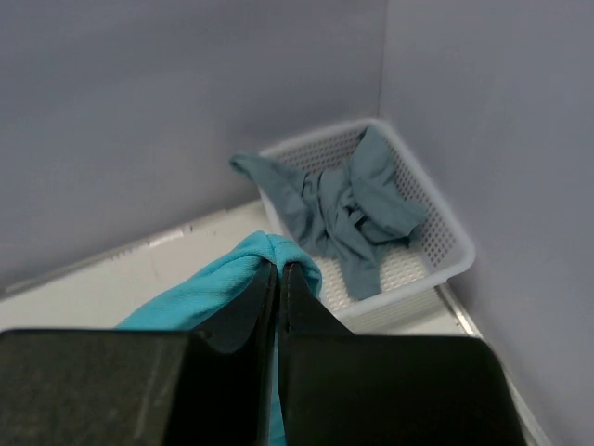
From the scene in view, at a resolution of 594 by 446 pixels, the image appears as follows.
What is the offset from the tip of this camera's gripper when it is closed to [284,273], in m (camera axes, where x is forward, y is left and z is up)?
(-0.023, -0.002, 0.001)

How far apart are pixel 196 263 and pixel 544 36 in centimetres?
59.9

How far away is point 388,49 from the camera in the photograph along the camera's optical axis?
578 millimetres

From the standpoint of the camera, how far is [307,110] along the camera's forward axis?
636 mm

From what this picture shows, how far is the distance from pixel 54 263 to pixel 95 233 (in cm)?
11.5

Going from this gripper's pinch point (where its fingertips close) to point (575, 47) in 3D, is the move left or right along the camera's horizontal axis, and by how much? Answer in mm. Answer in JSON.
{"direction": "right", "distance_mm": 232}

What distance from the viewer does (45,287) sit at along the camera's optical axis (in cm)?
69.9

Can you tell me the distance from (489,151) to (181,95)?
0.428 metres

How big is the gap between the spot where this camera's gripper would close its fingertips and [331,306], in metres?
0.474

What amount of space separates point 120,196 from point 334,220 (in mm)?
380

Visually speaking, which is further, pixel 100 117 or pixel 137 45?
pixel 100 117

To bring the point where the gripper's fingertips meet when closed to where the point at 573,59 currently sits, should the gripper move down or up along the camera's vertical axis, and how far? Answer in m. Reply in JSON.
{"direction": "up", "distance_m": 0.157}

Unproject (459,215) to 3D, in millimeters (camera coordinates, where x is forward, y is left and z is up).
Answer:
(545, -245, 20)

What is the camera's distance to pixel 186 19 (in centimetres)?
45.6

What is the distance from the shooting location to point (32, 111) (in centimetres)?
47.8

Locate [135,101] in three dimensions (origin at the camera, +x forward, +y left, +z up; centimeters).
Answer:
(51.6, 23.2, 18.1)

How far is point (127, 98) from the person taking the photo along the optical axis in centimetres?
50.9

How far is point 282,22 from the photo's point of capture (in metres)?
0.501

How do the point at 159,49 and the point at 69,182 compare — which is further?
the point at 69,182

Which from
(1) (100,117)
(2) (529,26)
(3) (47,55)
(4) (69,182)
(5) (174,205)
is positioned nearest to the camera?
(2) (529,26)

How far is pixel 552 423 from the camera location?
475 mm

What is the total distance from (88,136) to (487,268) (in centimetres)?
61.6

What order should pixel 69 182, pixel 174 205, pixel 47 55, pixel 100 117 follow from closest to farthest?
pixel 47 55 < pixel 100 117 < pixel 69 182 < pixel 174 205

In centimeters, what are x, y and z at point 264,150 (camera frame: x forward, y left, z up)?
(66.5, 6.1, 14.2)

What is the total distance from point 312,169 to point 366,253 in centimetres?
21.3

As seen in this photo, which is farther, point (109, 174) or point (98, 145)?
point (109, 174)

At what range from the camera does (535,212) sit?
39.6 cm
